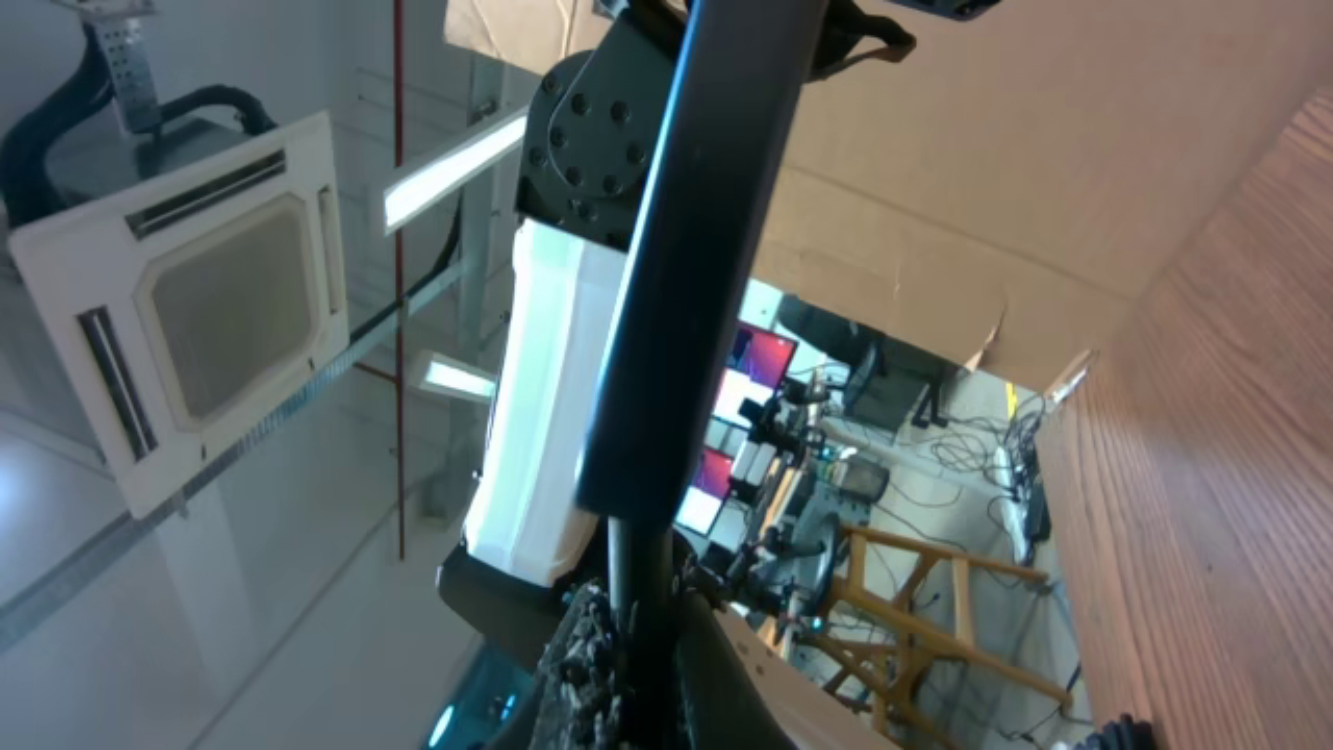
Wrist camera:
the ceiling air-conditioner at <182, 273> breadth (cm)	117
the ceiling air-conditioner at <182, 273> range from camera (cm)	251
